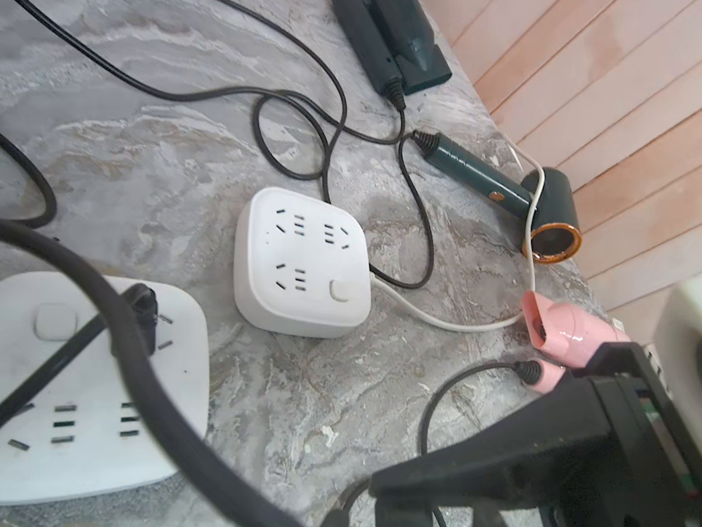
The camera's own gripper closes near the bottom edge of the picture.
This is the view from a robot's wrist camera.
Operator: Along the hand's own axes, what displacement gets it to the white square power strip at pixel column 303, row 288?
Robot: left 7.4 cm; down 4.6 cm; forward 19.4 cm
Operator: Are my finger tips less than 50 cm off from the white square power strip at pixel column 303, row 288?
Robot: yes
